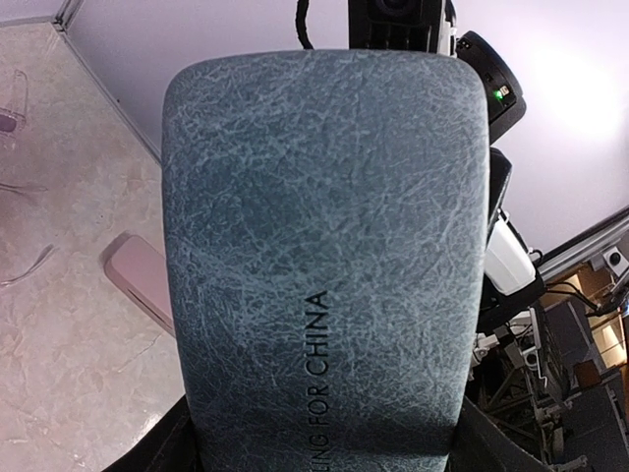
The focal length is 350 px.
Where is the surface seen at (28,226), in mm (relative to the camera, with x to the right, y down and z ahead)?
(-348, -12, 320)

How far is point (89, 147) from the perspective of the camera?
448 mm

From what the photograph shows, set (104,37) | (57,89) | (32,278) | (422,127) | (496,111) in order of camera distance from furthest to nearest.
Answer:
(104,37) → (57,89) → (32,278) → (496,111) → (422,127)

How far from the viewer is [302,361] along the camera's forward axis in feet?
0.210

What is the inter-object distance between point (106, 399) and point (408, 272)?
1.283 ft

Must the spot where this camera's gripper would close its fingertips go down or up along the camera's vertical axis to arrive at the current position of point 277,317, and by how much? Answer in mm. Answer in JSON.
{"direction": "up", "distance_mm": 36}

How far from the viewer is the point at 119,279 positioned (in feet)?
1.258

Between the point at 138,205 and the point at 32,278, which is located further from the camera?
the point at 138,205

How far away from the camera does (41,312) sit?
294mm

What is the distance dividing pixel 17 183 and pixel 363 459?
484mm

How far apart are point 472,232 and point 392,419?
0.137 ft

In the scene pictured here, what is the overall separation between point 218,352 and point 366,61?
6.1 centimetres

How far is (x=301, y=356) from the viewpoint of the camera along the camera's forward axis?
0.210ft

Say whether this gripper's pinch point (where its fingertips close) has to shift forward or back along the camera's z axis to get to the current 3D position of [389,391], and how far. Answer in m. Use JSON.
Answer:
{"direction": "back", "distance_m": 0.030}

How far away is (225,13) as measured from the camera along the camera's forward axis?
486mm

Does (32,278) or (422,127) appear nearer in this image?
(422,127)

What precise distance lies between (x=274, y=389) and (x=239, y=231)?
0.106ft

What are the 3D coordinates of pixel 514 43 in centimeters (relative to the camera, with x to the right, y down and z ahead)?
(30.2, -29.2, 41.0)

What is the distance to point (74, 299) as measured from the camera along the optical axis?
335mm

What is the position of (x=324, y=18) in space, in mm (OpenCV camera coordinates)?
(15, -337, 464)

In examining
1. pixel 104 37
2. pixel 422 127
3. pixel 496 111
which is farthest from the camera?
pixel 104 37

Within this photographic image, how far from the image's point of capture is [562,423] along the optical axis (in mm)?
2257

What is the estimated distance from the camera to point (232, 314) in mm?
64

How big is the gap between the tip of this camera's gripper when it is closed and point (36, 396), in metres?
0.340

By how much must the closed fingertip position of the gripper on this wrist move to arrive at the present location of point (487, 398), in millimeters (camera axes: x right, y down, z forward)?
(1786, 1627, 2932)

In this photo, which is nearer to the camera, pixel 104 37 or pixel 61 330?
pixel 61 330
